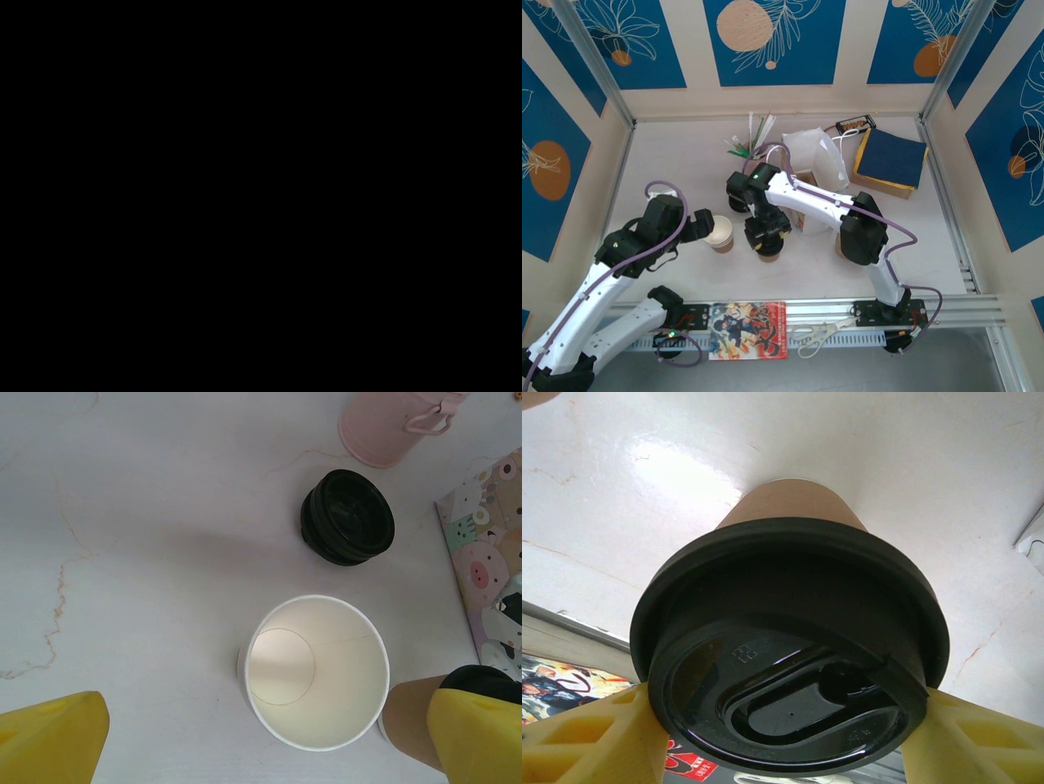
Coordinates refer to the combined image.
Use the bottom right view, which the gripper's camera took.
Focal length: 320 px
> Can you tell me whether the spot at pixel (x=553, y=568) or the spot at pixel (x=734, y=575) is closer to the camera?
spot at pixel (x=734, y=575)
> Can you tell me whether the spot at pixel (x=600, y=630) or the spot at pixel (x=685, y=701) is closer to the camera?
spot at pixel (x=685, y=701)
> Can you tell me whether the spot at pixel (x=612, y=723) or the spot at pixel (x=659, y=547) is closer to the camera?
spot at pixel (x=612, y=723)
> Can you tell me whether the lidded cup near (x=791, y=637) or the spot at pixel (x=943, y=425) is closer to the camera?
lidded cup near (x=791, y=637)
